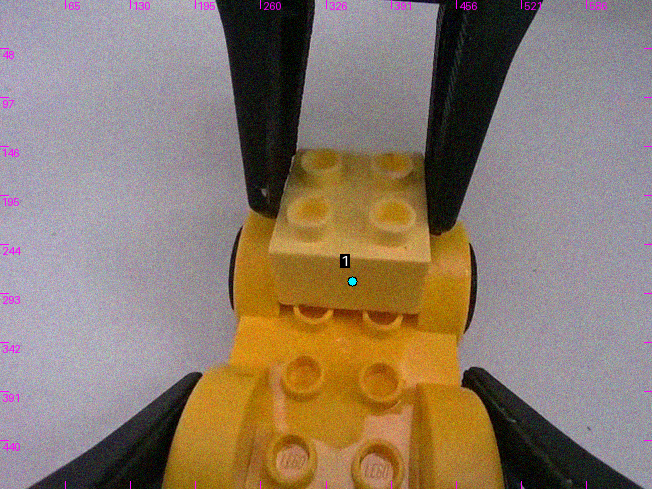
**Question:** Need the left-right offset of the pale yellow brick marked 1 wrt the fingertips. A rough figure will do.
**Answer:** right 3 mm

